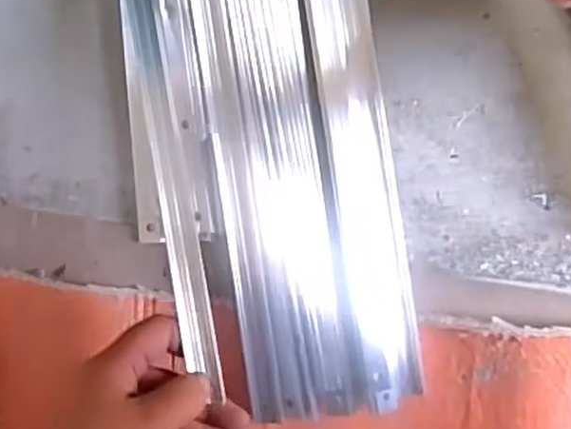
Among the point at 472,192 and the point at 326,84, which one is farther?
the point at 472,192

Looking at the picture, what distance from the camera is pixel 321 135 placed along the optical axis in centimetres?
44.6

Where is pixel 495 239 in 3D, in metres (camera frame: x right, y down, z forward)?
(0.137, 0.015, 0.496)

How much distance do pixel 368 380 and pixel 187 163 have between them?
0.177m

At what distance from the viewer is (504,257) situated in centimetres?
49.7

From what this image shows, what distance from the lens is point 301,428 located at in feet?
1.596

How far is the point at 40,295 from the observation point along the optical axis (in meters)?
0.455

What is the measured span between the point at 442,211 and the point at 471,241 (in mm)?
28

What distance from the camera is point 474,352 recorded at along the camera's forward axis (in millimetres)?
484

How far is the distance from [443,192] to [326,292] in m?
0.104

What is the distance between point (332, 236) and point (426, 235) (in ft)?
0.236

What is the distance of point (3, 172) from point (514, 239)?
342 millimetres

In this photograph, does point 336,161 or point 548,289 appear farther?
point 548,289

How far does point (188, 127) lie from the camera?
0.439 m

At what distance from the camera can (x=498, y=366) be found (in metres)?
0.481

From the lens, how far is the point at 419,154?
48.1cm

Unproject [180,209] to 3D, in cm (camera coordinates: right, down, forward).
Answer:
(-6.1, -0.3, 41.9)

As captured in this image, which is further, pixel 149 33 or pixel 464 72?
pixel 464 72

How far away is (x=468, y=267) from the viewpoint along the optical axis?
496 mm

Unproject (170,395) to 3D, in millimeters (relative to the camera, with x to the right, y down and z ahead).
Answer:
(-61, 94, 382)

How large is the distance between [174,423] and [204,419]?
0.137ft
